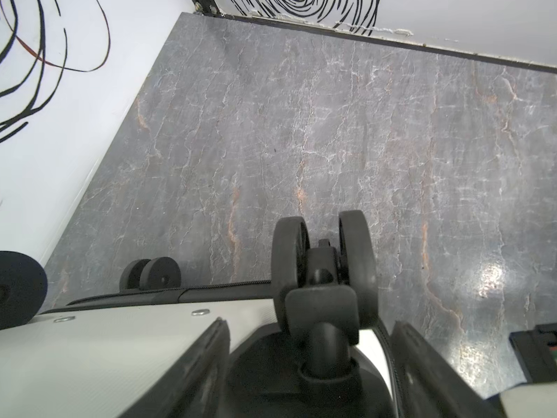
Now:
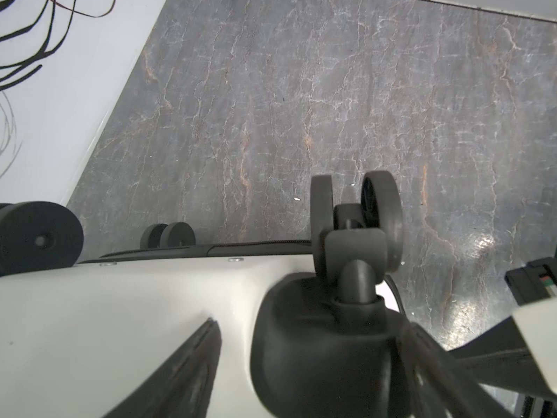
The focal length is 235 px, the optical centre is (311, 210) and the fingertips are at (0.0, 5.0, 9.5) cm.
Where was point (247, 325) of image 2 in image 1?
out of view
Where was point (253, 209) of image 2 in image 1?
[241, 268]
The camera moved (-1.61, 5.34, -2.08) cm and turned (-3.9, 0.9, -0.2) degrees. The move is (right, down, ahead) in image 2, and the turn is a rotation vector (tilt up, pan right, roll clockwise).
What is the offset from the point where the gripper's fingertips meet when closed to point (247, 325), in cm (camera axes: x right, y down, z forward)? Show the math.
Same point in image 1: out of view, so can't triangulate
Estimated depth ≈ 10.2 cm
Right of the camera ≈ -2.8 cm
Down from the camera ≈ 4.7 cm
Offset = (right, down, depth) − fingertips = (-2.8, 4.7, 10.2) − (0.0, 5.0, 9.5) = (-2.8, -0.3, 0.7) cm
Between the fingers? maybe
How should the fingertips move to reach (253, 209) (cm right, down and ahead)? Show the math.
Same point in image 1: (241, 268)
Lens distortion: small, but non-square pixels can throw off triangulation
Estimated depth ≈ 34.1 cm
Right of the camera = (x − centre x) × depth / focal length = (253 − 311) × 34.1 / 235 = -8.4 cm
Down from the camera = (y − centre y) × depth / focal length = (209 − 210) × 34.1 / 235 = -0.1 cm
Offset = (right, down, depth) − fingertips = (-8.4, -0.1, 34.1) − (0.0, 5.0, 9.5) = (-8.4, -5.1, 24.6) cm
Between the fingers? no
